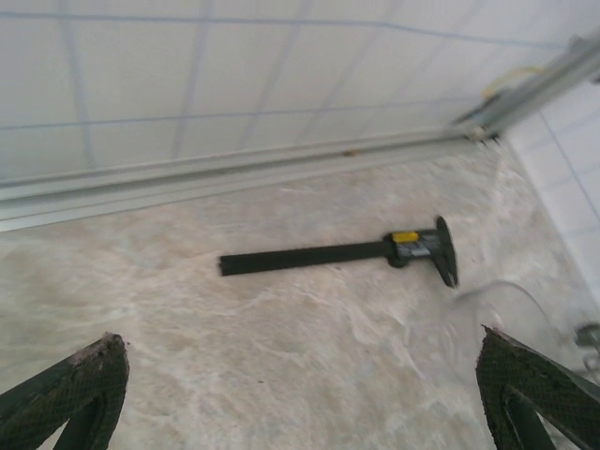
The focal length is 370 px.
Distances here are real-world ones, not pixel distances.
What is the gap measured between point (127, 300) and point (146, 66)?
0.156 meters

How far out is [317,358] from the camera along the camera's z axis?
0.294m

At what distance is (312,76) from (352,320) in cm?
20.8

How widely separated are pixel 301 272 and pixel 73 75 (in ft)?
0.694

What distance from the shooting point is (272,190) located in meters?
0.333

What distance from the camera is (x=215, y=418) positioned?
250mm

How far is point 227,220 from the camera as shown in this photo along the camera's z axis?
0.305 m

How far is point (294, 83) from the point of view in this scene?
30.1cm

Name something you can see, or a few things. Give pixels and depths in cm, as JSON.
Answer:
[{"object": "black caliper", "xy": [337, 253], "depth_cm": 32.6}]

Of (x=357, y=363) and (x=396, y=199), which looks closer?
(x=357, y=363)

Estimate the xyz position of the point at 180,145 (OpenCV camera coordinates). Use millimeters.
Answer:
(-106, -72, 327)

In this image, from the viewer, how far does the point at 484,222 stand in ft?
1.422

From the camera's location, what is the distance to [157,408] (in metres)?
0.239

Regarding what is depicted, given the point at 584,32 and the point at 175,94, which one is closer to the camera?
the point at 175,94

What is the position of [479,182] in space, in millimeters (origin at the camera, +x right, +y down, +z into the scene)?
(226, -56, 457)

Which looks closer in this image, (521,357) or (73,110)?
(521,357)

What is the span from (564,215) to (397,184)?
0.281 meters

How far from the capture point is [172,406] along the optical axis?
243 millimetres
